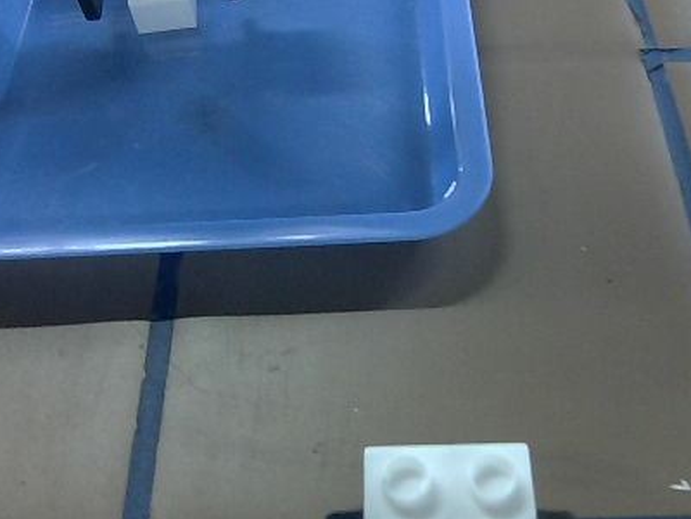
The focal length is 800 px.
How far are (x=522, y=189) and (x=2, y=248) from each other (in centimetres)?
22.7

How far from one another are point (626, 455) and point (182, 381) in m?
0.177

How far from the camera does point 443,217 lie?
32.7cm

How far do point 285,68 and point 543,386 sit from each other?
21.8 cm

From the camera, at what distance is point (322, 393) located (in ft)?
1.057

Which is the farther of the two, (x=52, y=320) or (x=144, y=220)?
(x=144, y=220)

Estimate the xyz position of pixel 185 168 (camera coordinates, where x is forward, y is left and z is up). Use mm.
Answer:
(394, 77, 44)

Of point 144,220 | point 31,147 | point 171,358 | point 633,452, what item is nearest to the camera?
point 633,452

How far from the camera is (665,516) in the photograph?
285 millimetres

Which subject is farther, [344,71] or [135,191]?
[344,71]

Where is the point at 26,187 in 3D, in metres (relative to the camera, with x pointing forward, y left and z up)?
(0.393, 0.152, 0.034)

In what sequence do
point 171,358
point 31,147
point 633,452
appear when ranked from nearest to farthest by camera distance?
point 633,452
point 171,358
point 31,147

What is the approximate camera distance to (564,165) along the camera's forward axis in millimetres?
380

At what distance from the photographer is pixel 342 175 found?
1.264ft

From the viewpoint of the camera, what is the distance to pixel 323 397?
1.055ft

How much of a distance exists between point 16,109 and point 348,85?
171 millimetres

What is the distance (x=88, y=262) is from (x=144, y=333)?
0.153ft

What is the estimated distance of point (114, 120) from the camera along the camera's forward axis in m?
0.415

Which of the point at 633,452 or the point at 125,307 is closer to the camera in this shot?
the point at 633,452

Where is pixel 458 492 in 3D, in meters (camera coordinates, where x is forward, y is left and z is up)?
(0.149, -0.021, -0.044)

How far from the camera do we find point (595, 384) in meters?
0.315

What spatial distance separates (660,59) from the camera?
414 millimetres

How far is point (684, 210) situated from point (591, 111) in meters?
0.073
